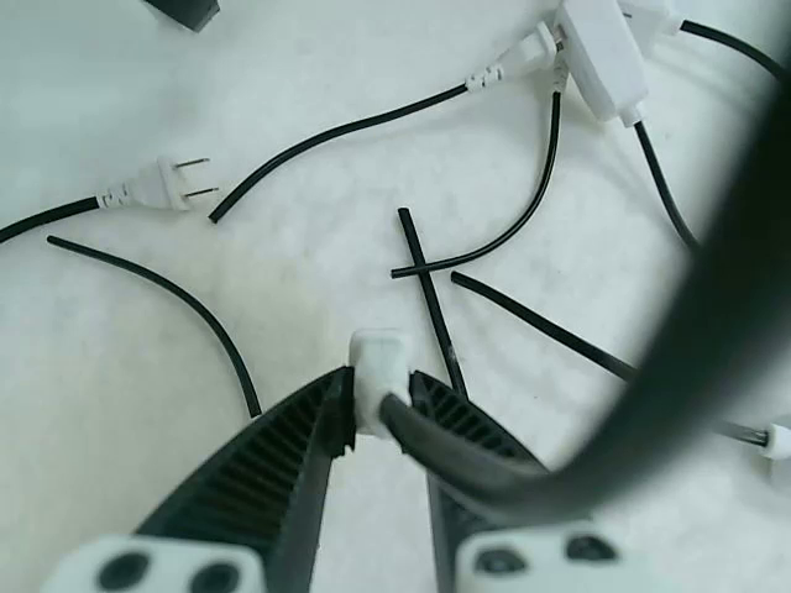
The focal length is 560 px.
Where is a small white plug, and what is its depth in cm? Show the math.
Location: (163, 185)
Opposite edges: (157, 207), (158, 158)
Size in pixels = √((158 − 157)² + (207 − 158)²) = 49 px
True size ≈ 2.1 cm
Depth = focal length × true size / size in pixels = 560 × 2.1 / 49 = 24.0 cm
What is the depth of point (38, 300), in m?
0.22
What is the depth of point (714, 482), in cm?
19.9
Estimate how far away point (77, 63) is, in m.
0.27
